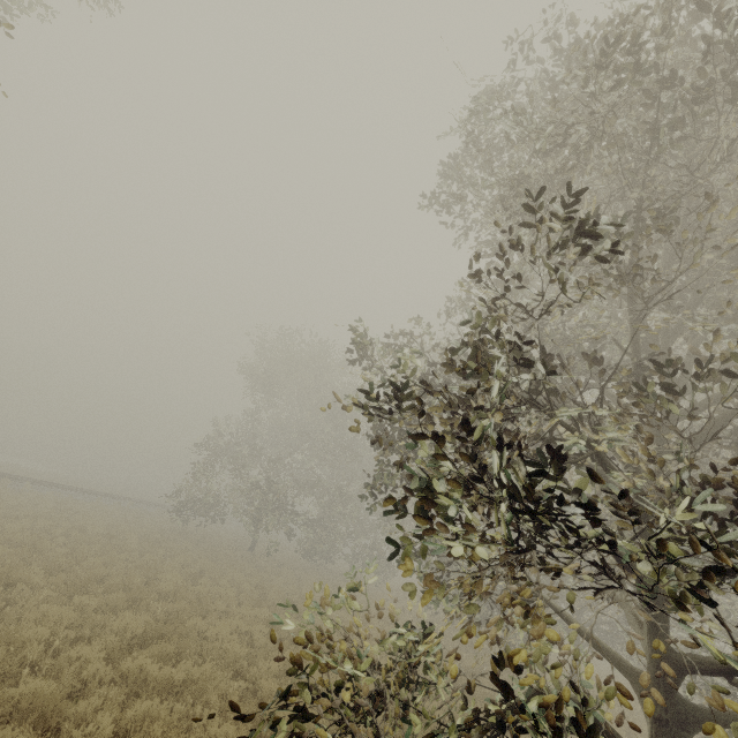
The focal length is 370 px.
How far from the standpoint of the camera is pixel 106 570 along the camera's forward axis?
461 inches

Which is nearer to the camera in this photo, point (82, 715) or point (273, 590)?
point (82, 715)

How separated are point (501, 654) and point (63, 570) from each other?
1435cm

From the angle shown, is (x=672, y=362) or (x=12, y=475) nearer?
(x=672, y=362)

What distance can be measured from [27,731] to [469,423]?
23.0 ft

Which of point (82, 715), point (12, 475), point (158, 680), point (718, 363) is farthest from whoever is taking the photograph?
point (12, 475)

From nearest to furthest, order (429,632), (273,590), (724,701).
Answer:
(724,701) → (429,632) → (273,590)

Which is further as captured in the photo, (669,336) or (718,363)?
(718,363)

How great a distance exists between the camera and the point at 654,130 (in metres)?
4.88

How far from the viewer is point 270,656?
951cm

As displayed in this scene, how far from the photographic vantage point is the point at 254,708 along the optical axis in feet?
25.1

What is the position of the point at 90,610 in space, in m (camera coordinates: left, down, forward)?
(6.67, 5.78, 8.84)

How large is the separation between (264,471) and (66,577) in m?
14.5

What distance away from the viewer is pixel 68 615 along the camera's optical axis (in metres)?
7.98

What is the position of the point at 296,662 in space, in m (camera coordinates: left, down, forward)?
(0.67, 2.73, 3.43)

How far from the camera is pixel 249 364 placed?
28.9 metres

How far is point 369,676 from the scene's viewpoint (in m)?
3.82

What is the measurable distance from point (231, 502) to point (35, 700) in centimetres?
2189

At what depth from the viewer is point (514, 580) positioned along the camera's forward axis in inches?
115

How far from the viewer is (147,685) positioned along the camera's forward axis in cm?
675

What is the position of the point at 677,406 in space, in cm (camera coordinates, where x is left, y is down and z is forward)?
(-330, 40, 395)
